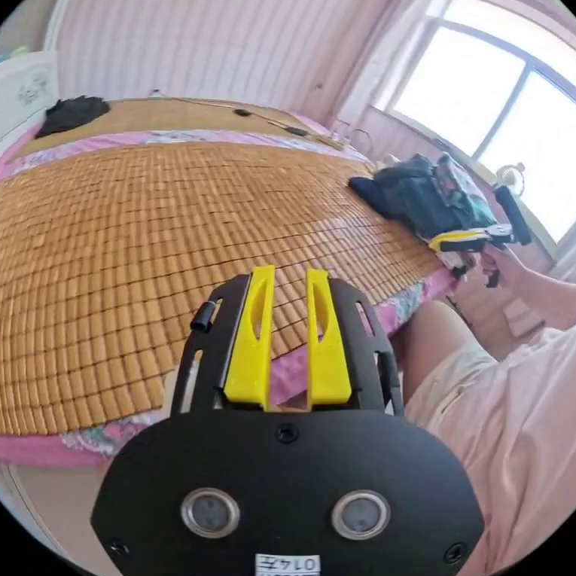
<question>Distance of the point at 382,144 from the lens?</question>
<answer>Roughly 58.8 inches from the viewpoint.</answer>
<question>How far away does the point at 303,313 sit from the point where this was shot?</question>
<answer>The camera is 13.1 inches from the point at 303,313.</answer>
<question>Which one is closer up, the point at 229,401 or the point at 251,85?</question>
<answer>The point at 229,401 is closer to the camera.</answer>
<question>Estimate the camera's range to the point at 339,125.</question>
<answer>The point at 339,125 sits about 59.5 inches away.</answer>
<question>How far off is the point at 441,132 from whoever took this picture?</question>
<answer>It's roughly 45.4 inches from the lens.</answer>
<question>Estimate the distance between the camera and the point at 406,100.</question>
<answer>48.3 inches, roughly.</answer>
